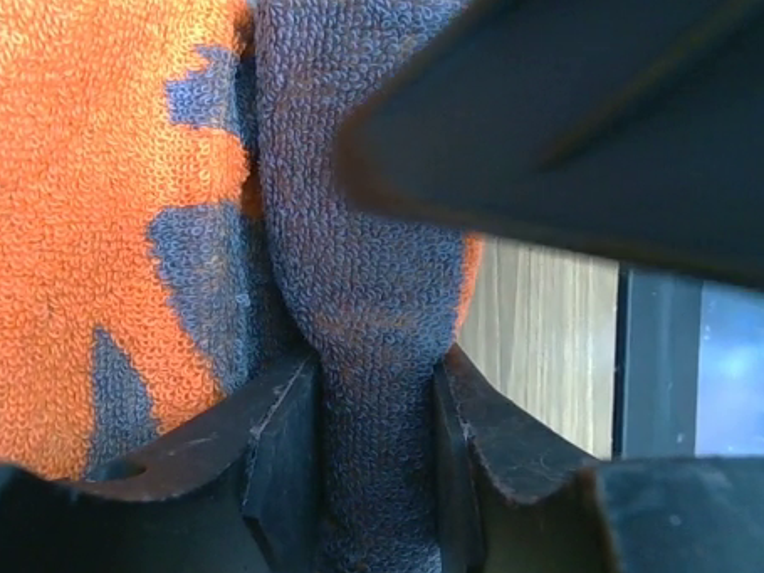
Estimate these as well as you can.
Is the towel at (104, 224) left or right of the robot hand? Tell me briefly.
For alignment with the towel at (104, 224), the direction of travel is left.
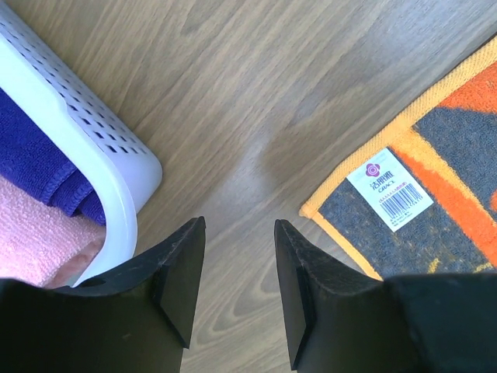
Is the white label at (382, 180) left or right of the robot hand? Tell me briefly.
For alignment with the white label at (382, 180), the direction of travel is right.
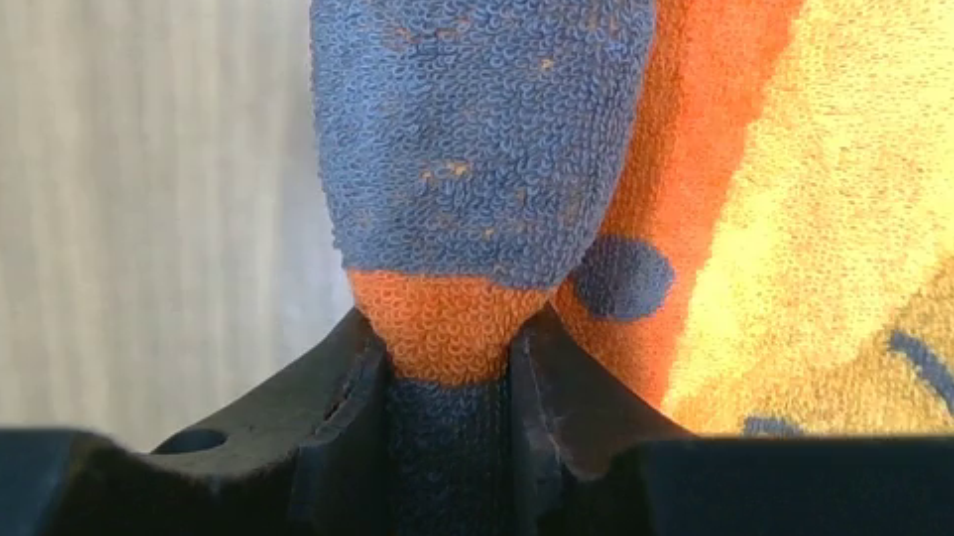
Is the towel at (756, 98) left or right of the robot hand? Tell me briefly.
For alignment with the towel at (756, 98), the direction of travel is right.
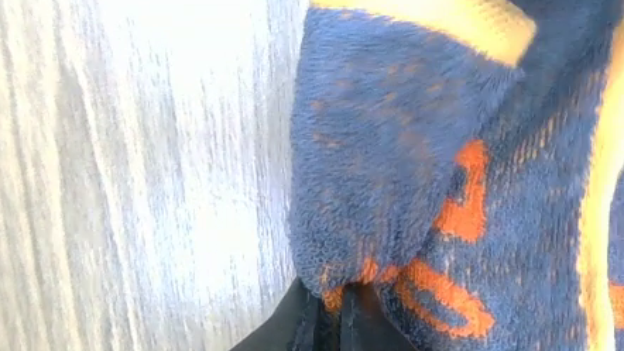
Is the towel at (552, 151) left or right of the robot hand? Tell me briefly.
For alignment with the towel at (552, 151), the direction of travel is right.
